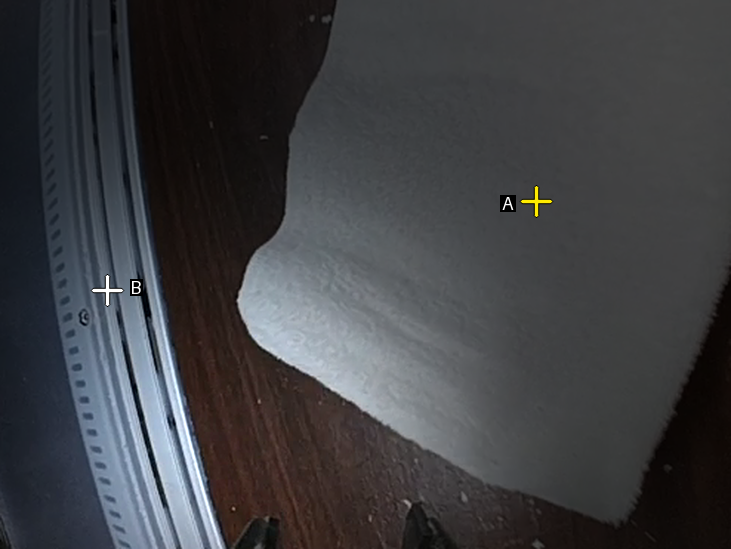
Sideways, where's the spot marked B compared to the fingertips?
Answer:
13.1 centimeters left
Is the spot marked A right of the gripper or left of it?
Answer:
Right
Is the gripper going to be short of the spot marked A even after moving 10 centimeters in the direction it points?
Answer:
No
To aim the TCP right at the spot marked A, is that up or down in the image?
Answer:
Up
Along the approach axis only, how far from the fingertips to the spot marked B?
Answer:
17.4 centimeters
